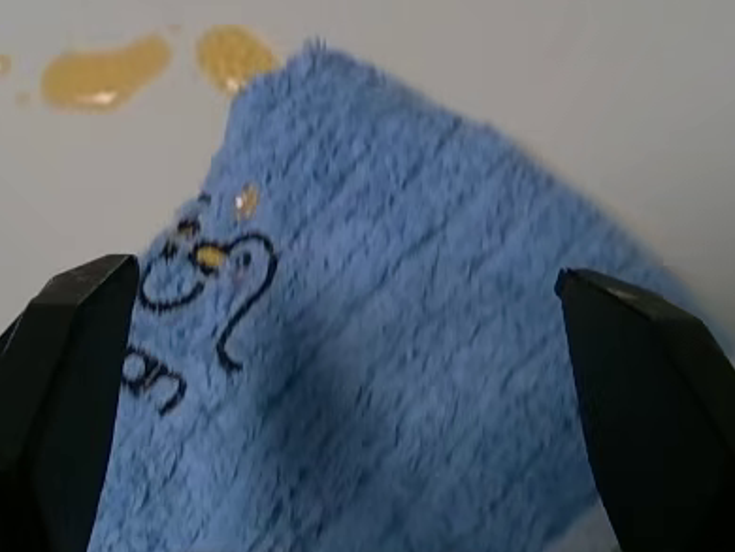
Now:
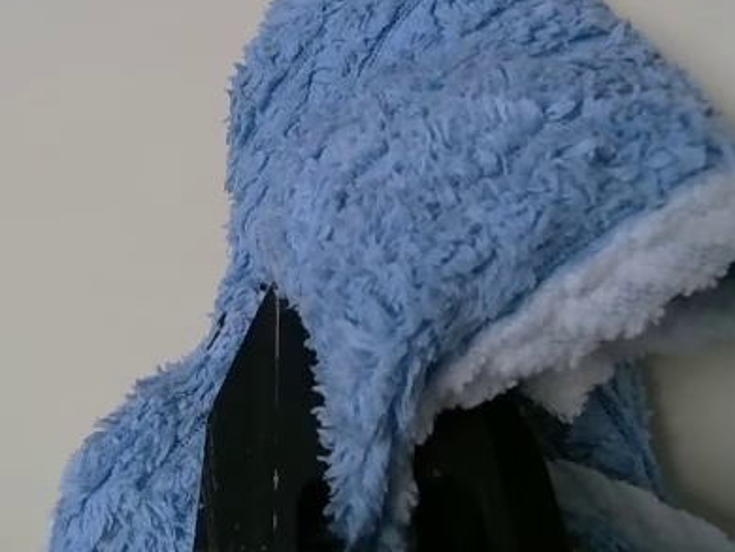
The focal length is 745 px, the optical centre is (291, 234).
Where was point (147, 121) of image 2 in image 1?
out of view
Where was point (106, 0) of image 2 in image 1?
out of view
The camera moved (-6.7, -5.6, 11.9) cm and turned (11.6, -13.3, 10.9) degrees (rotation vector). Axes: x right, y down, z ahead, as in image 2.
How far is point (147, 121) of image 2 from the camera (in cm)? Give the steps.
Match in image 1: out of view, so can't triangulate
Depth by eye ~ 19.5 cm
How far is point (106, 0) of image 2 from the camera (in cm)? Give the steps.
Match in image 1: out of view, so can't triangulate
Depth by eye ~ 21.9 cm
